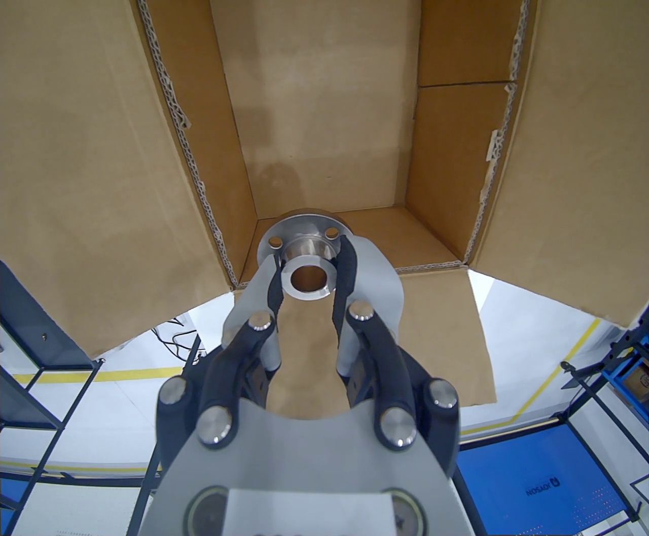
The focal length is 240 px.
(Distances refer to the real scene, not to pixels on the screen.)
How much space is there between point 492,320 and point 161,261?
186.0 cm

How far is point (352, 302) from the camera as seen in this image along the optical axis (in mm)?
93

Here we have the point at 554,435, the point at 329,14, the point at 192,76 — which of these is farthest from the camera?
the point at 554,435

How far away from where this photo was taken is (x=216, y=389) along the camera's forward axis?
67mm

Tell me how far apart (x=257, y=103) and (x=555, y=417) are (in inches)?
159.43

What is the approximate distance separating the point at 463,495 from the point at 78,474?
11.344ft

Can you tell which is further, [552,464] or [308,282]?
[552,464]

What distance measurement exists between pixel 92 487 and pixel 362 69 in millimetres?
3710

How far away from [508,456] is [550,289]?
325.4 cm

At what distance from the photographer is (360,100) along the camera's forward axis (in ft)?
0.91

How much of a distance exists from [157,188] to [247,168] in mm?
182

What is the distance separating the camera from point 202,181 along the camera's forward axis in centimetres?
17.1

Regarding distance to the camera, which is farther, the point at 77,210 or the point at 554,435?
the point at 554,435

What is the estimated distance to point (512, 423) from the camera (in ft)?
7.80

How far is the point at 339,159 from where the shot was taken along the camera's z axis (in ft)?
1.03

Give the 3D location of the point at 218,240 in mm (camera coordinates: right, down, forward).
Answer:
(-79, -14, 196)

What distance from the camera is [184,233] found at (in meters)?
0.17

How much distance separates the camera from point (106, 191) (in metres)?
0.14

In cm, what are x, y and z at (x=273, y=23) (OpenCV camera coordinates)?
(-4.2, -23.9, 23.3)

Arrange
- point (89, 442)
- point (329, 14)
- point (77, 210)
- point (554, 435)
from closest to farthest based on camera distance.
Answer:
point (77, 210) → point (329, 14) → point (89, 442) → point (554, 435)

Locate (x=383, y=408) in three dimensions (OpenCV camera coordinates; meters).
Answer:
(0.017, 0.038, 0.060)

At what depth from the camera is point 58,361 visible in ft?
4.04

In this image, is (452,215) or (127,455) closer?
(452,215)
